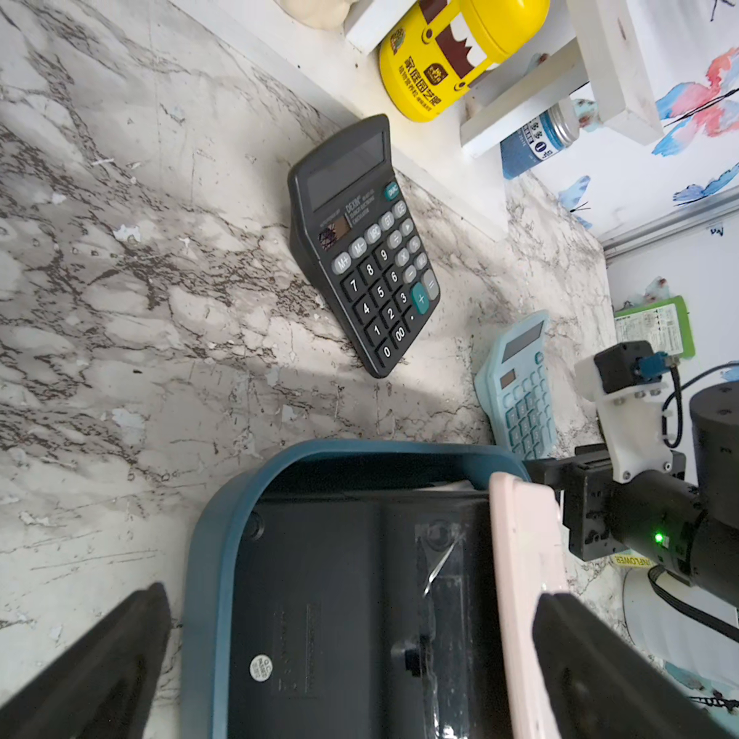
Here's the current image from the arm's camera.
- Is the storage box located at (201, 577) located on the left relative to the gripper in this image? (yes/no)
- yes
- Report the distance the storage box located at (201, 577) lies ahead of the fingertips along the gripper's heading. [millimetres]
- Close to 54 millimetres.
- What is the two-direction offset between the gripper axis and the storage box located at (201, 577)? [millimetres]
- Move the gripper 61 millimetres left and 57 millimetres down.
